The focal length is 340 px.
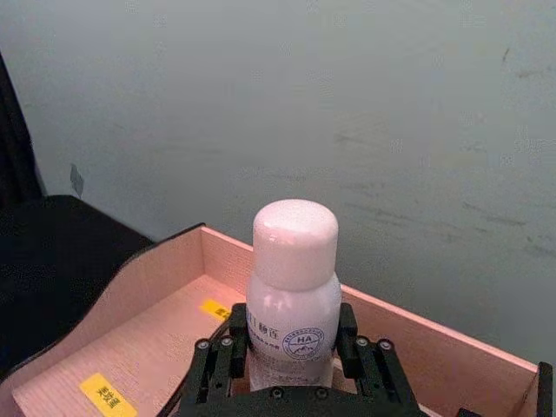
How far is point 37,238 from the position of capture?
585mm

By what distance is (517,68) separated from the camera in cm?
20.8

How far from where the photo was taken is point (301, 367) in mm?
140

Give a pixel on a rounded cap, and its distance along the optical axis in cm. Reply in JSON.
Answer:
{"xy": [294, 287], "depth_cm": 12.6}

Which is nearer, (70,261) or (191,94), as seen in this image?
(191,94)

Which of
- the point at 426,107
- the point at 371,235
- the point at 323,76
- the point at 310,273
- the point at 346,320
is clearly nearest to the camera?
the point at 310,273

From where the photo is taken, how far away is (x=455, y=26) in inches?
8.67

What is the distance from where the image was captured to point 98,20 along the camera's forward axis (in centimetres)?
47.2

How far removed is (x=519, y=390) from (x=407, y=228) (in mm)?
134

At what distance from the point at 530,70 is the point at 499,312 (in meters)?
0.176

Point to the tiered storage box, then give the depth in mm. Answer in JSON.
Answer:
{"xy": [155, 347], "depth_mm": 261}

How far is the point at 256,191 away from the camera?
389 mm

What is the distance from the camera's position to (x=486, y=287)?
0.264 m

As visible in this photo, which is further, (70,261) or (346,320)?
(70,261)

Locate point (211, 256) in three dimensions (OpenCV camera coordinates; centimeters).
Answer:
(-6.2, 4.7, 33.1)

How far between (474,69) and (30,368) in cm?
36.0

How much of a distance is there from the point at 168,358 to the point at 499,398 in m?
0.216

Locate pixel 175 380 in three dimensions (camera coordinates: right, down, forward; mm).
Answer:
(-70, 119, 236)

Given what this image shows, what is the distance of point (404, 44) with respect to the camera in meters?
0.243
